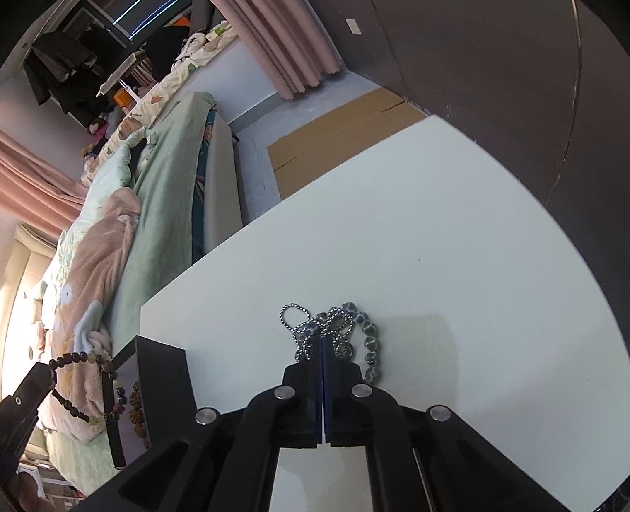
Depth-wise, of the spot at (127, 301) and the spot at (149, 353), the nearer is the spot at (149, 353).
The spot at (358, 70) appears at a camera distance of one thousand two hundred one millimetres.
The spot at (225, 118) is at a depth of one thousand four hundred thirty-one millimetres.
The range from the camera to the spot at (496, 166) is one hundred fifty-eight millimetres.
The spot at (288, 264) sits two hundred eleven millimetres from the camera.
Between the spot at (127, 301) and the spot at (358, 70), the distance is one thousand five hundred sixty-two millimetres.
